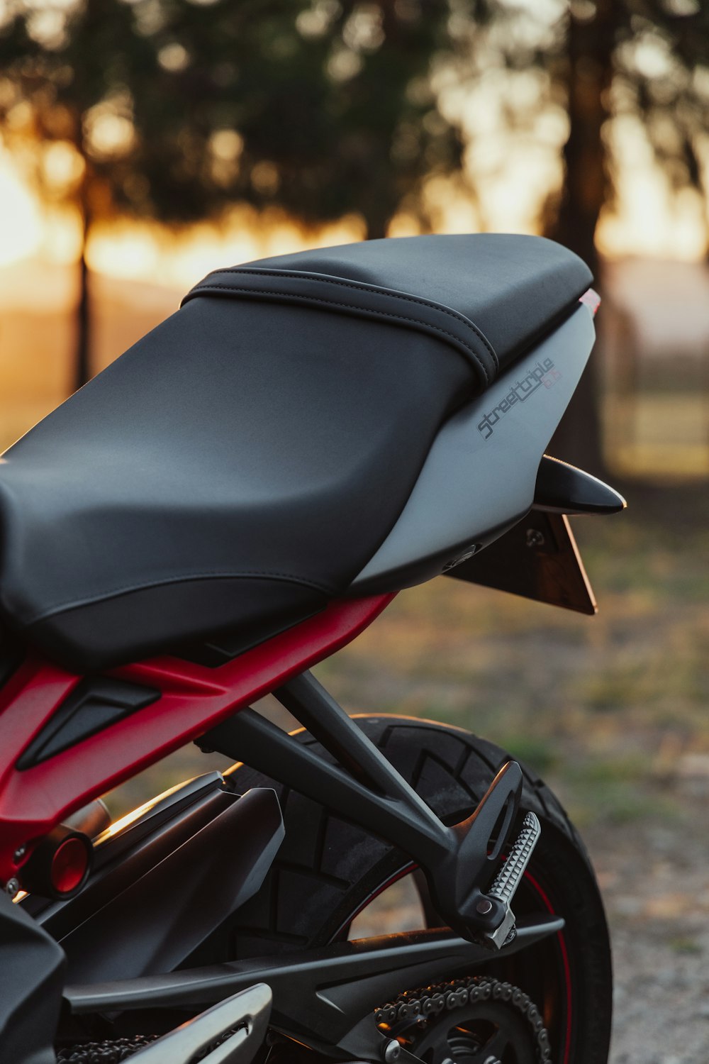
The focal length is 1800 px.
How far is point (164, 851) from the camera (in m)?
1.284
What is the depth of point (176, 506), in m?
1.178
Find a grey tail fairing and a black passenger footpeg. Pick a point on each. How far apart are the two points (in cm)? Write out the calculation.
Grey tail fairing: at (481, 465), depth ~ 130.0 cm
Black passenger footpeg: at (513, 879), depth ~ 129.8 cm
Offset across the image ~ 30.0 cm
Depth offset = 130.0 - 129.8 = 0.2 cm
Total distance = sqrt(offset across the image**2 + depth offset**2) = sqrt(30.0**2 + 0.2**2) = 30.0 cm
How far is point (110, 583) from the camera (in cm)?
113.8
